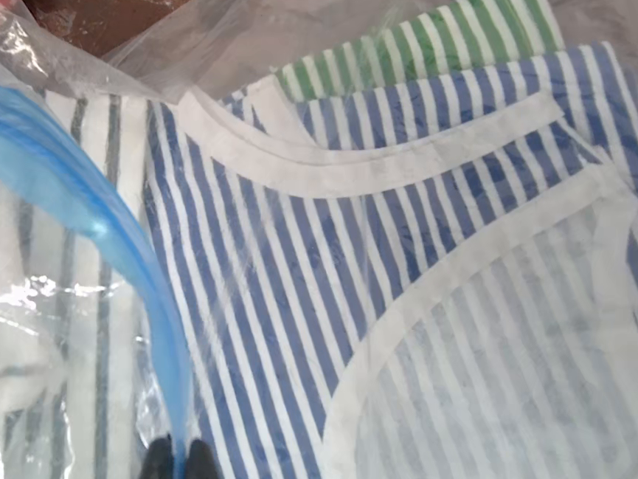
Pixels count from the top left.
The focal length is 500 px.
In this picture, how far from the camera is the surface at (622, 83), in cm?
25.0 cm.
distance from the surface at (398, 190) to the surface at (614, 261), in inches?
3.3 in.
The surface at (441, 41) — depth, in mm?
248 mm.
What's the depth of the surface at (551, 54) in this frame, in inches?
9.8 in.
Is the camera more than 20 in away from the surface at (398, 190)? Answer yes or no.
No.
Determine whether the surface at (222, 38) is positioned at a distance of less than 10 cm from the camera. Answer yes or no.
No.
